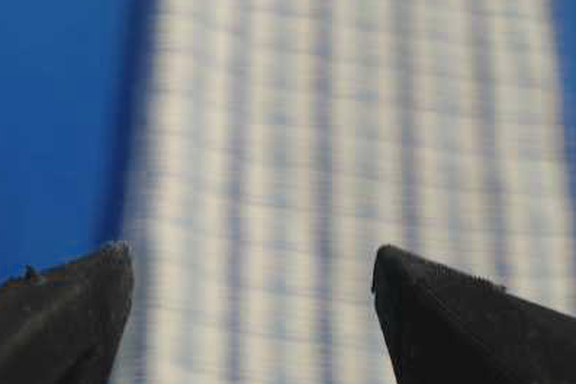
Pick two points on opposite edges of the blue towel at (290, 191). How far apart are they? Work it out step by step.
Physical size ~ 14.2 cm
Edges: (131, 178), (573, 215)
Apparent size = sqrt((573 - 131)**2 + (215 - 178)**2) = 444 px
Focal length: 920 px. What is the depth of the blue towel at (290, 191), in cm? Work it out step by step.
Distance = focal length * physical size / apparent size = 920 * 14.2 / 444 = 29.4 cm
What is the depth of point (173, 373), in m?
0.24
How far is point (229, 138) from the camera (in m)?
0.28
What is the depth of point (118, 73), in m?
0.28
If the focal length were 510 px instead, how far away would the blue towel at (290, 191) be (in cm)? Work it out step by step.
Distance = focal length * physical size / apparent size = 510 * 14.2 / 444 = 16.3 cm
